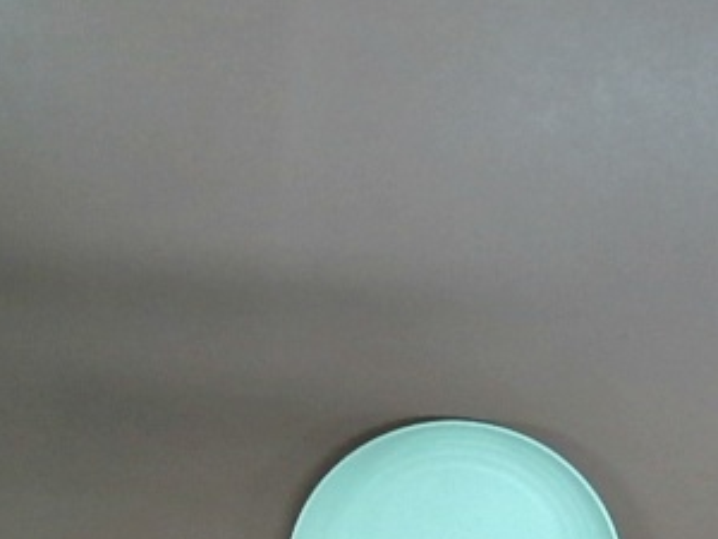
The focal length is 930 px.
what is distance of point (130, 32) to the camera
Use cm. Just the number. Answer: 61.3
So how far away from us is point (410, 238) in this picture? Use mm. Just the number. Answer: 599
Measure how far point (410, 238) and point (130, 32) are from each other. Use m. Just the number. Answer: 0.219
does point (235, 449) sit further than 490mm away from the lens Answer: yes
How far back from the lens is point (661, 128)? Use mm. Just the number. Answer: 566
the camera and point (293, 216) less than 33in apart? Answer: yes
